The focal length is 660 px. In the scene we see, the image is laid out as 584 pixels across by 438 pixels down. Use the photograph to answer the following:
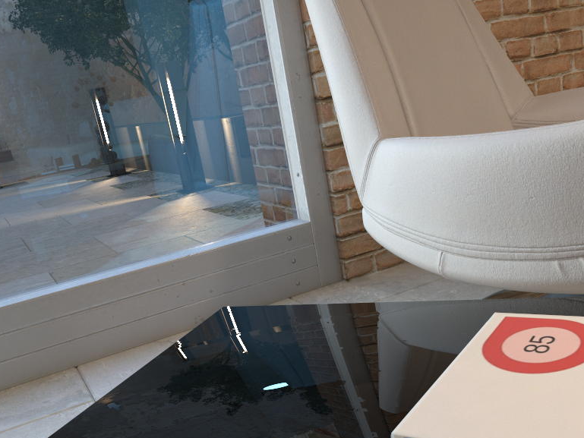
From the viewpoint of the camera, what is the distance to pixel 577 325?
2.00 feet

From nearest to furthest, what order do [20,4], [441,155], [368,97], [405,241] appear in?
1. [441,155]
2. [405,241]
3. [368,97]
4. [20,4]

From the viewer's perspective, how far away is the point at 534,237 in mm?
1081

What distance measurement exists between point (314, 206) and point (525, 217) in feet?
3.72

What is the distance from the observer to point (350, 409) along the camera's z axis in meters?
0.64

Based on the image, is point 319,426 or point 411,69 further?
point 411,69

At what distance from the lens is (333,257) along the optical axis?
2.23 metres

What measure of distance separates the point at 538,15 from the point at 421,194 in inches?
57.8

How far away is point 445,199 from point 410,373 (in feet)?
1.97

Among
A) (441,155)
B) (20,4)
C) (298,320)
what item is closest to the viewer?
(298,320)

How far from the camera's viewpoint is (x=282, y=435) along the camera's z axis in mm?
612

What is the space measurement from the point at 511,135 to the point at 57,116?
1.26 meters

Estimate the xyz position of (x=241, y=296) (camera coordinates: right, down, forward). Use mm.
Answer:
(-161, 245, 2092)

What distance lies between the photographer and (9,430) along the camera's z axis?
1.54 m

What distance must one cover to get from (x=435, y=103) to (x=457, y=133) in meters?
0.10

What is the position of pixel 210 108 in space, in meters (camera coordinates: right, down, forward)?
(-0.24, -0.32, 2.06)

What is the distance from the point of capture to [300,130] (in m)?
2.13

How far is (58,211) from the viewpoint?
1.90 m

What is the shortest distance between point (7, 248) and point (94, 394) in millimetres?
488

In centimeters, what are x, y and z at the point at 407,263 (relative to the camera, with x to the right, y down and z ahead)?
(41, 15, 232)

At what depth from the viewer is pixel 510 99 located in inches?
73.3

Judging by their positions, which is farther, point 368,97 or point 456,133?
point 456,133

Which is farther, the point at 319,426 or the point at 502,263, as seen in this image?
the point at 502,263
